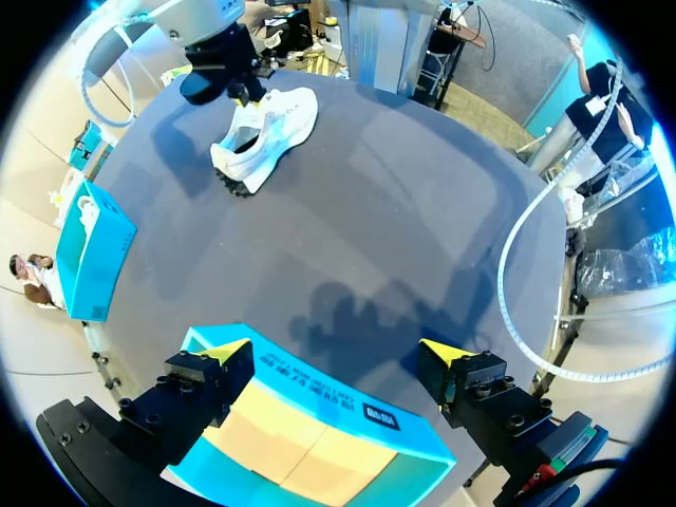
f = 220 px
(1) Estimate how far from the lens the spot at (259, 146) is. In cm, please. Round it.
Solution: Close to 33 cm.
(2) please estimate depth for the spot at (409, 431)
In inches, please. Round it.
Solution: 9 in or so.
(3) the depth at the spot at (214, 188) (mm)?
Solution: It's roughly 414 mm from the lens.
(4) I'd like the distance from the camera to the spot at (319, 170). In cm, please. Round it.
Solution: That's 41 cm.
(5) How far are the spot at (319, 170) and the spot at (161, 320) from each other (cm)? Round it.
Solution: ~46 cm
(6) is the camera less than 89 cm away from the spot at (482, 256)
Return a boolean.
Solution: true
